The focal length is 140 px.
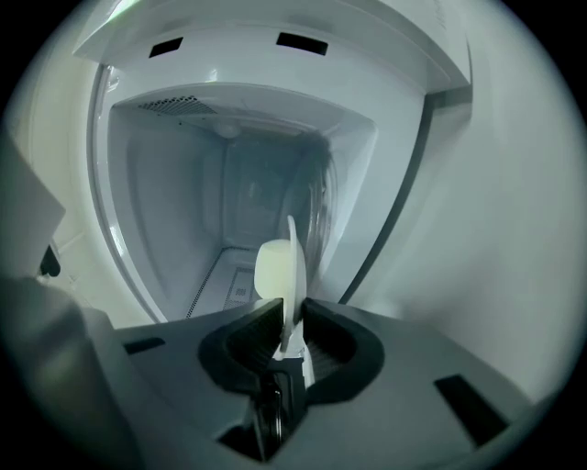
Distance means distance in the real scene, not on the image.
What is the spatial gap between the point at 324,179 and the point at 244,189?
0.235m

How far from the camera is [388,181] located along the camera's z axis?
0.243 ft

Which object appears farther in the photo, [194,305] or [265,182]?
[265,182]

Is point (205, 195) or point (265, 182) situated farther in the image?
point (265, 182)

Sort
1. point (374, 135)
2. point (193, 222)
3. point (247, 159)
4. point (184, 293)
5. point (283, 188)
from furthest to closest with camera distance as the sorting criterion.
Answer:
point (283, 188) → point (247, 159) → point (193, 222) → point (184, 293) → point (374, 135)

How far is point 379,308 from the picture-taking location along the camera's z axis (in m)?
0.101

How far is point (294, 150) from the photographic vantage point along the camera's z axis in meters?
0.273

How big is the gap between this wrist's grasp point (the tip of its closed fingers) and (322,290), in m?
0.034

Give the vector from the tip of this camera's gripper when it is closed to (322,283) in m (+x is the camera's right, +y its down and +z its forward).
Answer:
(0.031, -0.010, 0.006)

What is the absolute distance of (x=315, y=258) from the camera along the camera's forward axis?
0.128 metres

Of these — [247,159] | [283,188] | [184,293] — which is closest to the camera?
[184,293]

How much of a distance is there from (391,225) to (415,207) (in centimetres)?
2.6

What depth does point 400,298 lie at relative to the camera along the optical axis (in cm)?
8.4

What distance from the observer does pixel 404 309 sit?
0.258ft

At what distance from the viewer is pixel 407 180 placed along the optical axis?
8.8 cm

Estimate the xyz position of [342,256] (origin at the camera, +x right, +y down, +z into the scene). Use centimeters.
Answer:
(3.7, 1.8, 10.0)

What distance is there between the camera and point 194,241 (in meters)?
0.238

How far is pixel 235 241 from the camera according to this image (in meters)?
0.379

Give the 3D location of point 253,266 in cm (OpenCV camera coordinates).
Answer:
(-10.8, 9.2, 36.0)

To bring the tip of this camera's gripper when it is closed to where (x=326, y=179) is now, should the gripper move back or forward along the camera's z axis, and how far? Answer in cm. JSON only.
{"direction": "forward", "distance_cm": 3.2}

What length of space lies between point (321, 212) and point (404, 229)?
7.5cm

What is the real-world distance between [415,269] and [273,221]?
32.9cm

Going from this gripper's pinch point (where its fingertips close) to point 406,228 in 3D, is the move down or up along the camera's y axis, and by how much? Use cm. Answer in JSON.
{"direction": "up", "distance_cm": 5.6}

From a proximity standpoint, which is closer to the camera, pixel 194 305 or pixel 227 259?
pixel 194 305

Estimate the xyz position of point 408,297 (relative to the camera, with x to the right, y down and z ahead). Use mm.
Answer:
(83, 47, 78)

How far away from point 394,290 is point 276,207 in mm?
308

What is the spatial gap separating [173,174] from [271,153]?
0.203 meters
